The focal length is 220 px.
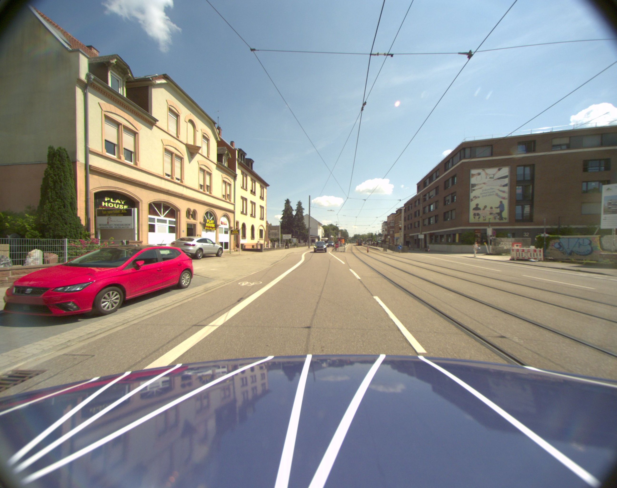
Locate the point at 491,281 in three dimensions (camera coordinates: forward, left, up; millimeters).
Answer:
(8926, -7486, -1424)

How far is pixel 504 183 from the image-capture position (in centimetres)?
3258

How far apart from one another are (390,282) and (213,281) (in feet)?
23.7

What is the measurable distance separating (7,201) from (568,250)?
120 feet

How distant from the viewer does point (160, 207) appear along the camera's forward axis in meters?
15.7

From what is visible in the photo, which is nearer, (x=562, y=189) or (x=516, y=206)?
(x=562, y=189)

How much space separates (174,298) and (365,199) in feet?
54.6

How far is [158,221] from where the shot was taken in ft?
50.6

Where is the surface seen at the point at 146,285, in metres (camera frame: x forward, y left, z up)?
(5.66, 4.28, -1.03)

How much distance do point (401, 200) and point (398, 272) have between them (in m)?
10.1

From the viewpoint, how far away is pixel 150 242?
48.6 ft

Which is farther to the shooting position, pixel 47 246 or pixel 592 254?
pixel 592 254

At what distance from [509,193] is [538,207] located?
411 cm

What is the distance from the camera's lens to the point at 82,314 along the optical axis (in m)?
4.21

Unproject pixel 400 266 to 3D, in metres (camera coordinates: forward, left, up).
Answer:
(13.77, -5.77, -1.26)

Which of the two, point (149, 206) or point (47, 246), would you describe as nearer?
point (47, 246)

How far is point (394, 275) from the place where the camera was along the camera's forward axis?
404 inches

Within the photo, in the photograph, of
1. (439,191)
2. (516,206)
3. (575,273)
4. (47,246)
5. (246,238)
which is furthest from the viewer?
(439,191)

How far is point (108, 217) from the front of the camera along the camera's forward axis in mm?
10652

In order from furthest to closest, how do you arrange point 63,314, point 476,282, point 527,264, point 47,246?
point 527,264 → point 47,246 → point 476,282 → point 63,314

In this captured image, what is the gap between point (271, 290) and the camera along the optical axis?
7.75m

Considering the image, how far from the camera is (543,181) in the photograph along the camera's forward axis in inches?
1229

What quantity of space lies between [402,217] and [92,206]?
7874cm
